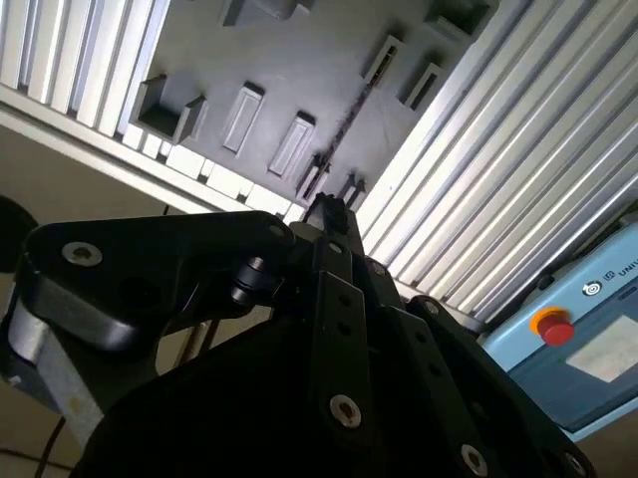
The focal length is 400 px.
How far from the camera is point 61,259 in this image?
69 mm

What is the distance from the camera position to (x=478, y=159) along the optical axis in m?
0.347

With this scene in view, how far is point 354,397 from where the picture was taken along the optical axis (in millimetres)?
67

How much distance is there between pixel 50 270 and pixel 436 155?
0.327 m

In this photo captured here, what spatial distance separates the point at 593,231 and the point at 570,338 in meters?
0.111

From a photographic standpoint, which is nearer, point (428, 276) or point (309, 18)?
point (309, 18)

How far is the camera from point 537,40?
299 millimetres

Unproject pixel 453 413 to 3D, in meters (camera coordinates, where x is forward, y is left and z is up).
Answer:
(0.073, -0.025, -0.033)

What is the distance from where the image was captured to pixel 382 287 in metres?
0.116

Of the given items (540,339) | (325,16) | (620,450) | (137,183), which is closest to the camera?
(325,16)

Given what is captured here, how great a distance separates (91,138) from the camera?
0.345 meters

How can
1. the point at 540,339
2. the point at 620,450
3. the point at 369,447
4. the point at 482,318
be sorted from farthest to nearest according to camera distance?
the point at 620,450
the point at 482,318
the point at 540,339
the point at 369,447

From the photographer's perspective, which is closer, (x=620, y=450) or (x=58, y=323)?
(x=58, y=323)

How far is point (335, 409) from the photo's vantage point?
0.063 metres

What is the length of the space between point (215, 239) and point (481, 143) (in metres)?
0.307

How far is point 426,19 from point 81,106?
0.943ft

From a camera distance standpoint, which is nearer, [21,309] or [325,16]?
[21,309]

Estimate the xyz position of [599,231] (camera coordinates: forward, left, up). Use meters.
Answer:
(0.380, -0.274, 0.007)

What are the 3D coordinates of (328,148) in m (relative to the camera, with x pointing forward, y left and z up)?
(0.335, -0.009, 0.076)

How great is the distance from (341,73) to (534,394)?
40.8cm

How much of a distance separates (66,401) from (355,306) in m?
0.059

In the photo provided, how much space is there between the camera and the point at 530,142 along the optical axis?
1.110 feet

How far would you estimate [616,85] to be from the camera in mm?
313
